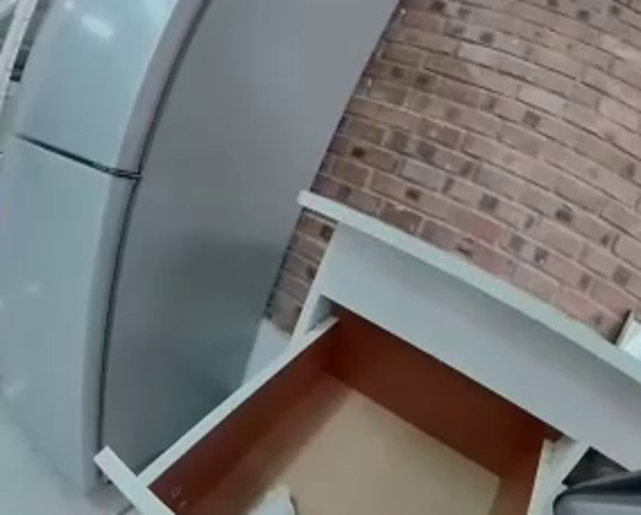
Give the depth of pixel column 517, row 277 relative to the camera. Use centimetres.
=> 74.8 cm
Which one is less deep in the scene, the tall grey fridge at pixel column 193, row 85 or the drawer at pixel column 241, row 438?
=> the drawer
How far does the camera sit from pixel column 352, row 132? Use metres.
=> 0.967 m
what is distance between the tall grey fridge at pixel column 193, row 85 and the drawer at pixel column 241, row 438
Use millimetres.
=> 501 mm
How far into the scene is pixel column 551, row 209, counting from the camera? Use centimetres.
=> 72.5 cm
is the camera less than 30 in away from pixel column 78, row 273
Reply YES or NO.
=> YES
